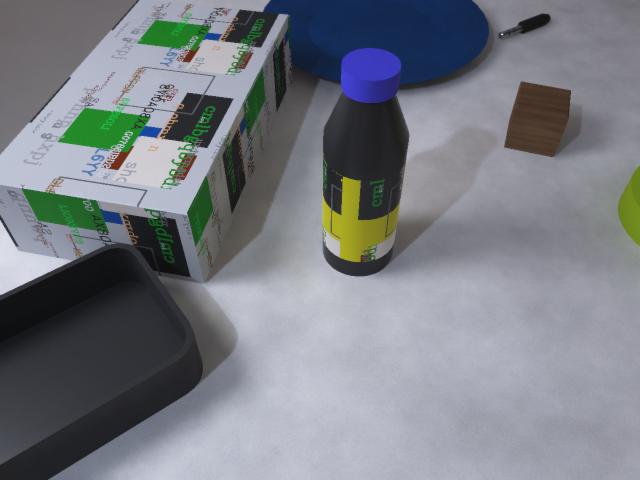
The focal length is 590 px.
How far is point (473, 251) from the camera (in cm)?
40.0
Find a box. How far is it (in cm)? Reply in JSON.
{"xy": [151, 138], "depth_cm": 37.6}
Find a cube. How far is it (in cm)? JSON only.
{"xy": [538, 119], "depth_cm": 44.4}
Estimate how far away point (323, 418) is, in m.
0.32
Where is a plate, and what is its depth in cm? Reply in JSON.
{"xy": [388, 26], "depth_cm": 59.3}
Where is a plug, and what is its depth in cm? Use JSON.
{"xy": [527, 25], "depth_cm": 58.3}
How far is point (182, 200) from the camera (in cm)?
33.9
